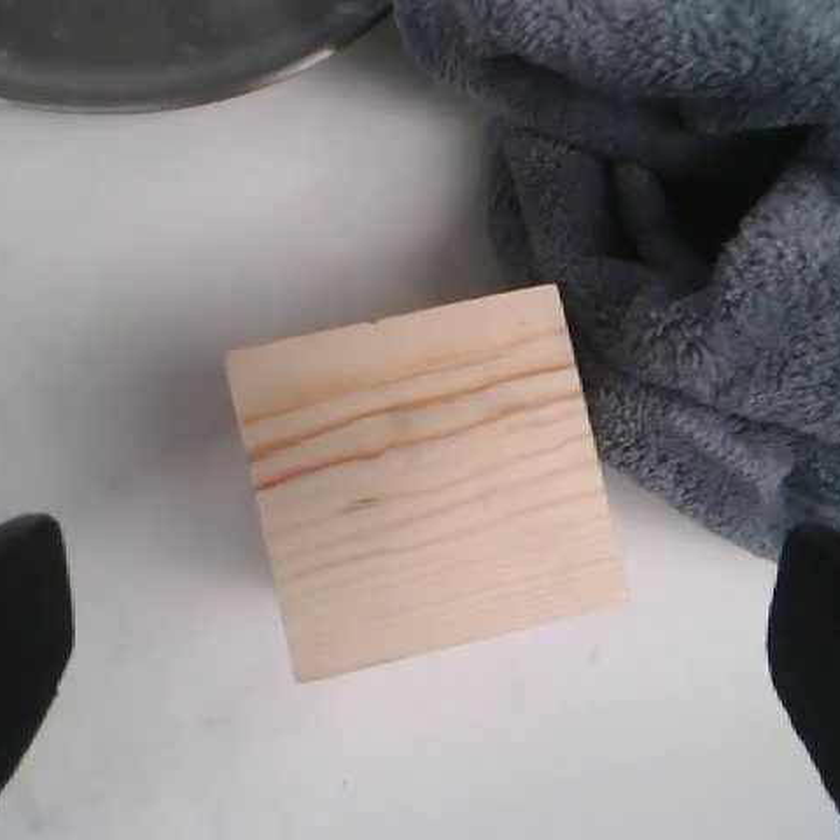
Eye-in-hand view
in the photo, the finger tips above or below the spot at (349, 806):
above
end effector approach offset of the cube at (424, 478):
3 inches
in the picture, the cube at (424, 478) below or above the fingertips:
above
